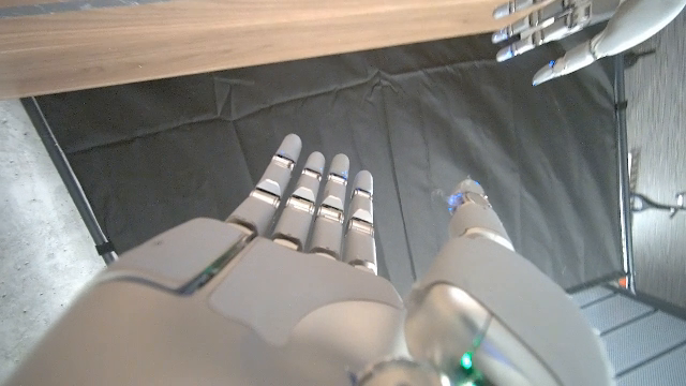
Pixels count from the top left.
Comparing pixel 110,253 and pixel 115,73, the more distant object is pixel 110,253.
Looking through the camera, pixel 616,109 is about 76 centimetres away.
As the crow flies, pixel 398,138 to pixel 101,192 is 75 centimetres.
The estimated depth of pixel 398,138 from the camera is 66 centimetres.
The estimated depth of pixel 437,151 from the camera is 68 centimetres.
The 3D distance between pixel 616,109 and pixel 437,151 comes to 62 centimetres.
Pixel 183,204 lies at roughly 61 centimetres from the camera.
